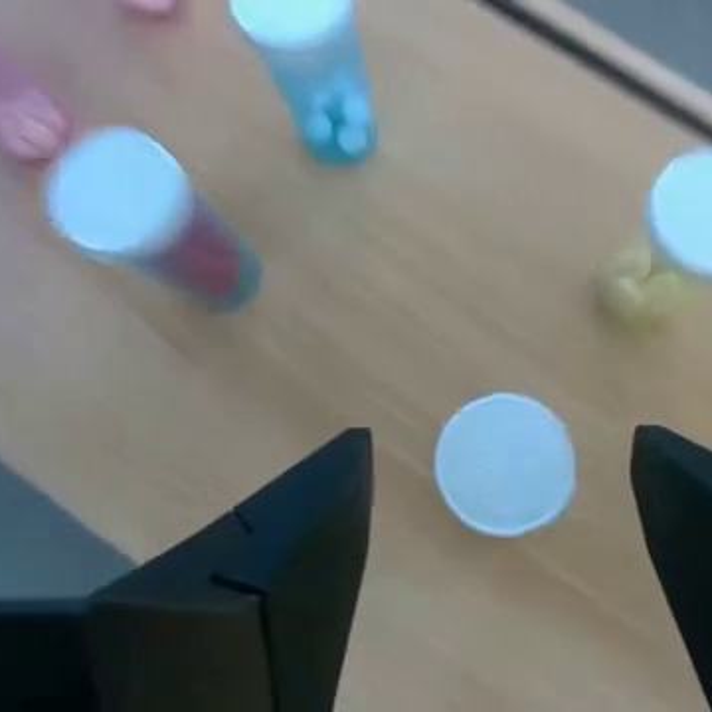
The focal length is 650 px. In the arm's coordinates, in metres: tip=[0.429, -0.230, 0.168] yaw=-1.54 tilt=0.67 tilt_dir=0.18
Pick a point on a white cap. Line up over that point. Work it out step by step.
White cap: pixel (503, 451)
Where the gripper would land: (516, 469)
Gap right in the image ≈ -0.002 m
Gap up in the image ≈ 0.003 m
Image right, in the arm's axes = (cos(yaw), sin(yaw)) = (cos(-1.54), sin(-1.54)) = (0.031, -1.000)
Image up, in the arm's axes = (-sin(yaw), cos(yaw)) = (1.000, 0.031)
Move = gap right × image right + gap up × image up = -0.002 × (0.031, -1.000) + 0.003 × (1.000, 0.031) = (0.003, 0.002) m
Target = tip + move = (0.429, -0.230) + (0.003, 0.002) = (0.432, -0.228) m
Distance to move = √(0.003² + 0.002²) = 0.004 m
Lined up to begin with (within 0.02 m)? 0.004 < 0.02, so yes
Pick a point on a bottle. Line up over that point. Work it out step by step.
Bottle: pixel (299, 30)
Where the gripper would land: (516, 469)
Gap right in the image ≈ -0.042 m
Gap up in the image ≈ 0.088 m
Image right, in the arm's axes = (cos(yaw), sin(yaw)) = (cos(-1.54), sin(-1.54)) = (0.031, -1.000)
Image up, in the arm's axes = (-sin(yaw), cos(yaw)) = (1.000, 0.031)
Move = gap right × image right + gap up × image up = -0.042 × (0.031, -1.000) + 0.088 × (1.000, 0.031) = (0.087, 0.045) m
Target = tip + move = (0.429, -0.230) + (0.087, 0.045) = (0.516, -0.185) m
Distance to move = √(0.087² + 0.045²) = 0.098 m
Lined up to begin with (within 0.02 m)? 0.098 ≥ 0.02, so no
